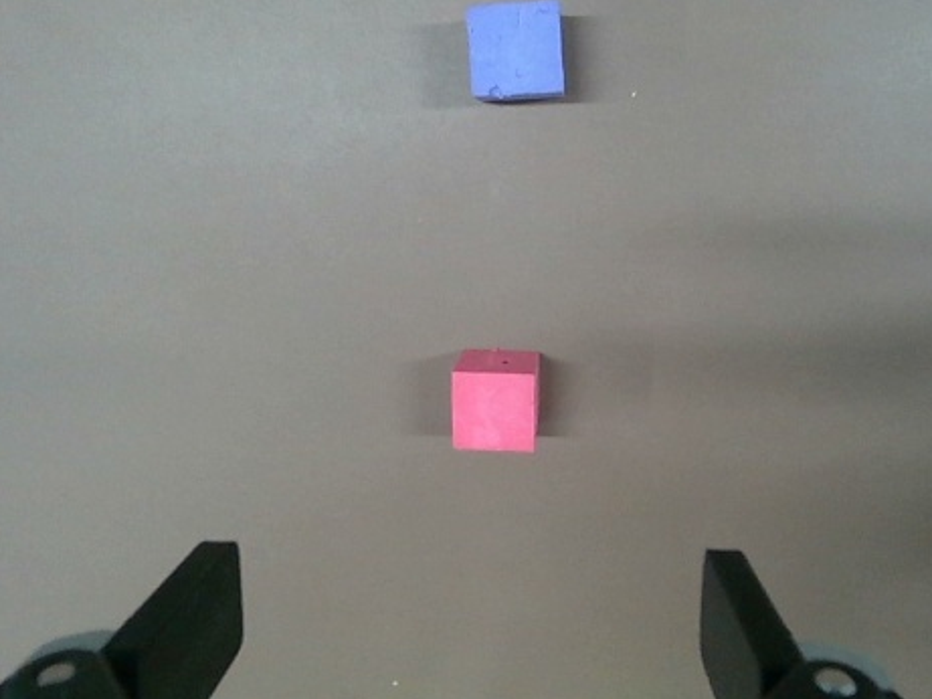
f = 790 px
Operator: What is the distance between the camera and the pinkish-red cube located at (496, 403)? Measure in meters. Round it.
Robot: 0.56 m, roughly.
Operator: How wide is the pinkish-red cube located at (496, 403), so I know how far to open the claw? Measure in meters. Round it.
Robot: Just about 0.06 m.
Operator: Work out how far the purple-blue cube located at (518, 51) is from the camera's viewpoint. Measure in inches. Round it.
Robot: The purple-blue cube located at (518, 51) sits about 20 in away.
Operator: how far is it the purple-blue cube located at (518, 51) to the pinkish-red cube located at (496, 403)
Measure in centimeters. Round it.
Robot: My estimate is 24 cm.
